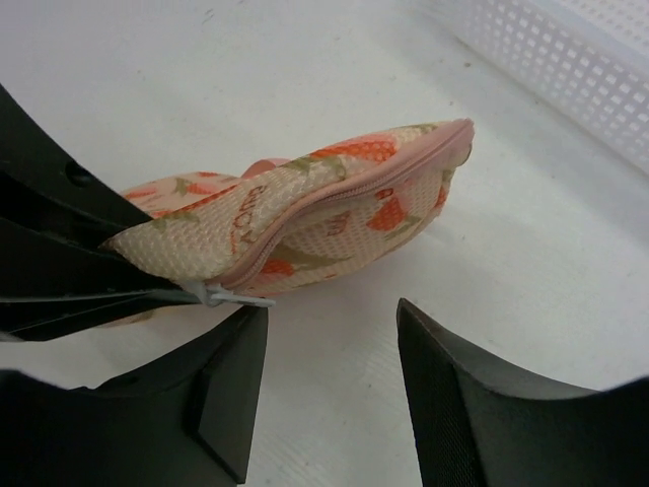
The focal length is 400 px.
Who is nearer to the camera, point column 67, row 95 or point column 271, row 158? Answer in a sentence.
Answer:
The nearer to the camera, of point column 67, row 95 and point column 271, row 158, is point column 271, row 158.
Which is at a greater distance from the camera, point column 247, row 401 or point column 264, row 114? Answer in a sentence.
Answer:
In terms of distance to the camera, between point column 247, row 401 and point column 264, row 114 the larger belongs to point column 264, row 114.
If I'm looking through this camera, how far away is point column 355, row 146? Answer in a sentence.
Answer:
In camera coordinates, point column 355, row 146 has a depth of 4.6 inches.
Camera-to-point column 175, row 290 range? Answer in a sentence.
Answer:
Point column 175, row 290 lies at roughly 5.9 inches from the camera.
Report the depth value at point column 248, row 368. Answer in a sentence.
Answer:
The depth at point column 248, row 368 is 4.6 inches.
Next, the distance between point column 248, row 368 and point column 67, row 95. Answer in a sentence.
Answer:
Taking depth into account, point column 248, row 368 and point column 67, row 95 are 16.3 inches apart.
